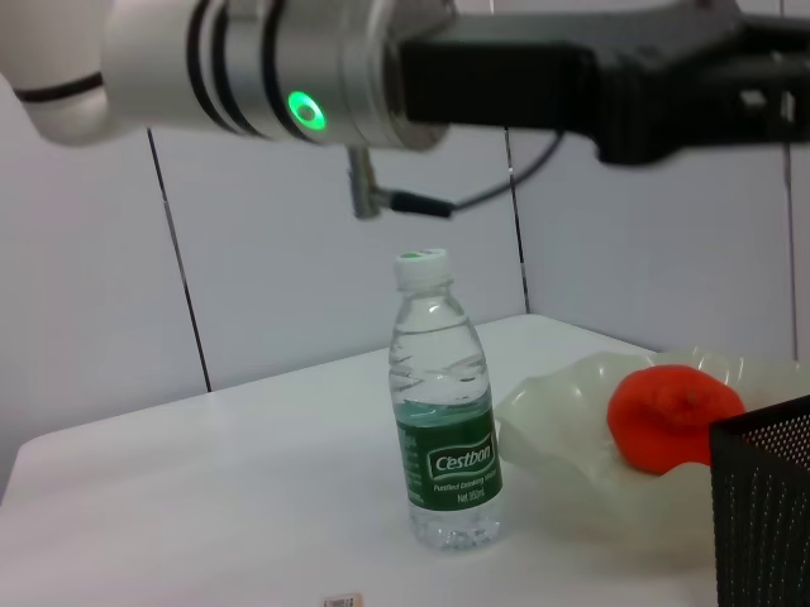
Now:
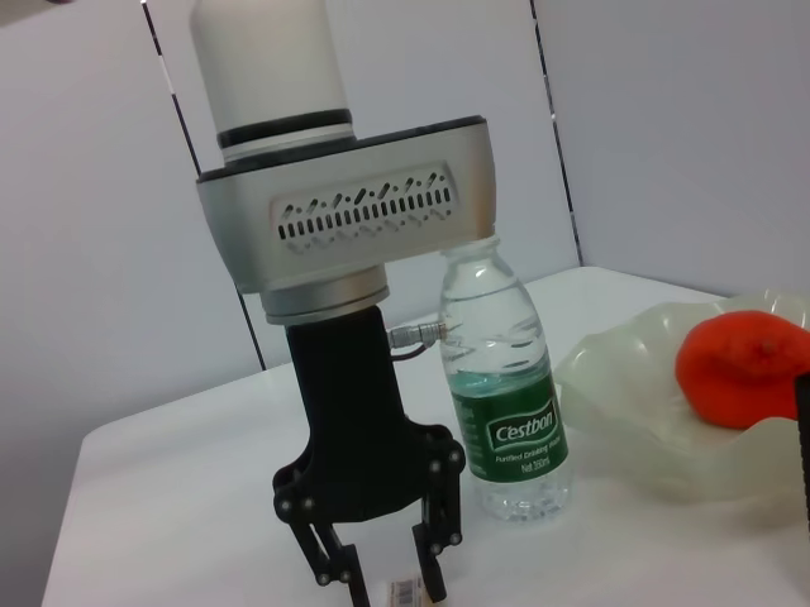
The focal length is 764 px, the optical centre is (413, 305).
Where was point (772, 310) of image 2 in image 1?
[699, 366]
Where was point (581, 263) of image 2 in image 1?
[527, 311]
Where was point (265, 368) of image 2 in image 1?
[210, 389]
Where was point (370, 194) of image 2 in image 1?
moved
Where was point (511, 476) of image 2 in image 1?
[448, 505]
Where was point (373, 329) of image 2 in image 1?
moved
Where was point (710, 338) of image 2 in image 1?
[640, 387]
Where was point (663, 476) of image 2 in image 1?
[589, 513]
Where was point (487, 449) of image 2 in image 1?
[427, 478]
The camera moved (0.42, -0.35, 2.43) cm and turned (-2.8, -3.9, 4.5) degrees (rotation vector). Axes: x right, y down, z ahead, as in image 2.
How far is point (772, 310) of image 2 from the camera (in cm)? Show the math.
In image 1: (699, 366)
Lens distortion: small
With the camera's turn undone = (699, 366) rotated by (2.8, 3.9, -4.5) degrees = (762, 304)
Parallax in x = 762 - 772 = -10 px
Pixels from centre = 762 - 413 = 349 px
Depth = (focal length * move right - pixels from centre * move ahead) / parallax = (764 * 0.42 - 349 * 2.43) / (-10) = (320.88 - 848.07) / (-10) = -527.19 / (-10) = 52.7 cm
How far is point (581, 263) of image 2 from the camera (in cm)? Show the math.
In image 1: (527, 311)
Lens distortion: small
With the camera's turn undone = (527, 311) rotated by (2.8, 3.9, -4.5) degrees = (580, 262)
Parallax in x = 580 - 581 = -1 px, too small to triangulate
Estimated depth: about 95.6 cm
